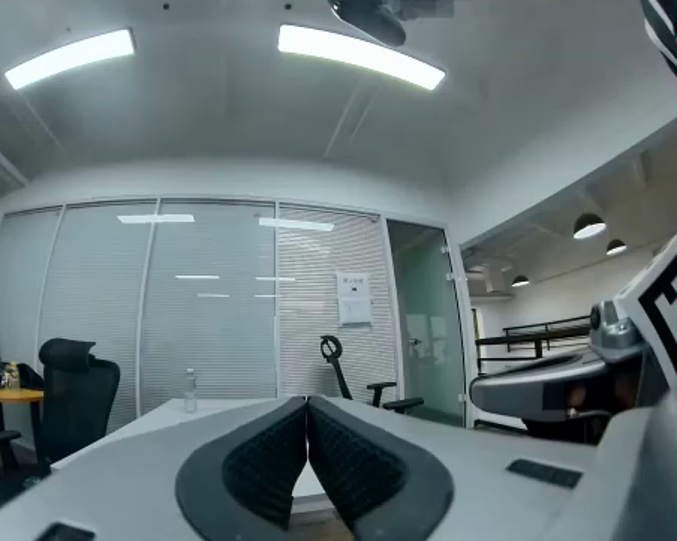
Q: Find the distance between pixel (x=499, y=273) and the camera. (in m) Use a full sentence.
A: From the look of it, pixel (x=499, y=273) is 4.00 m from the camera.
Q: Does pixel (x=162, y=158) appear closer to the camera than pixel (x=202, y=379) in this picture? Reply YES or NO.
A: NO.
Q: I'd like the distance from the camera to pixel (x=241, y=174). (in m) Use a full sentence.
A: The distance between the lens and pixel (x=241, y=174) is 2.00 m.
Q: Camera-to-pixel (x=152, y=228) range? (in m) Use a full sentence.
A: Measured from the camera, pixel (x=152, y=228) is 1.54 m away.
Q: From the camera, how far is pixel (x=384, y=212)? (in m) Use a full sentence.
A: The camera sees pixel (x=384, y=212) at a depth of 2.40 m.
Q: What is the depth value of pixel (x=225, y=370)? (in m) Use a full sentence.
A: In this image, the depth of pixel (x=225, y=370) is roughly 1.44 m.
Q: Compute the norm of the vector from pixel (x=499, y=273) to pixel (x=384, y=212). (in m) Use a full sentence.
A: As the crow flies, pixel (x=499, y=273) to pixel (x=384, y=212) is 3.13 m.
